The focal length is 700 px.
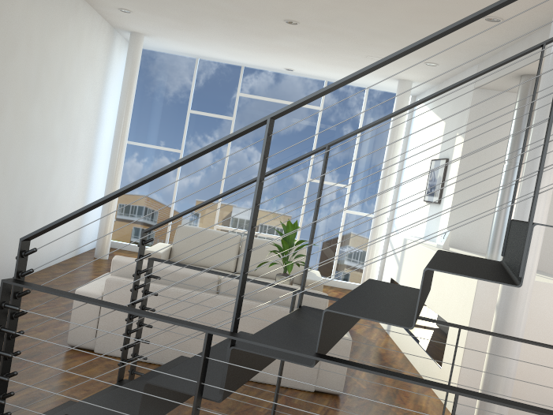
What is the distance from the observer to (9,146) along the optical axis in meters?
4.92

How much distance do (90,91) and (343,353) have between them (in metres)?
4.06

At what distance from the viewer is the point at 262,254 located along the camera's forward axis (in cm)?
663

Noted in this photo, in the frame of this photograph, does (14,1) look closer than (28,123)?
Yes

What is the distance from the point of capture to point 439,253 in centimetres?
252

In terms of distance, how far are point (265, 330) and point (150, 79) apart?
652 cm

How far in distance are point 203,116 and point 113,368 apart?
5016 mm

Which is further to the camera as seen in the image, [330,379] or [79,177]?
[79,177]

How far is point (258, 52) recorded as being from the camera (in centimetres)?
721

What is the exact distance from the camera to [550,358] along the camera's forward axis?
13.3 ft

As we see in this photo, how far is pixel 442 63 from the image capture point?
243 inches

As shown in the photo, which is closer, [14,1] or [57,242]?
[14,1]

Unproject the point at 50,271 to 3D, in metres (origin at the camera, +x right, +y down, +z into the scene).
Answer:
(-2.02, 0.57, 6.18)

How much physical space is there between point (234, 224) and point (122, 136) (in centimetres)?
184

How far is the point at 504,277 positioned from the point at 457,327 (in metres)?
0.85

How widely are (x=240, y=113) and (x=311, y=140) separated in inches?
36.2

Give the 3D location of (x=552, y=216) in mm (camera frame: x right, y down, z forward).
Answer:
(2255, 75, 5778)

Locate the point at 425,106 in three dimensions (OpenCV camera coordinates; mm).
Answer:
(1628, -1098, 7707)

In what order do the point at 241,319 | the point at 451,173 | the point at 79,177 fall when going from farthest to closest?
the point at 79,177 > the point at 451,173 > the point at 241,319

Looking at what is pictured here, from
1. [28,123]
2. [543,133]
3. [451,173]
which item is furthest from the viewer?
[451,173]

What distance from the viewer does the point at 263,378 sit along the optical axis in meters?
3.96

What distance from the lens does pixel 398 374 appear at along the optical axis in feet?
6.07

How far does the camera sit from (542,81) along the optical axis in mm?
3325
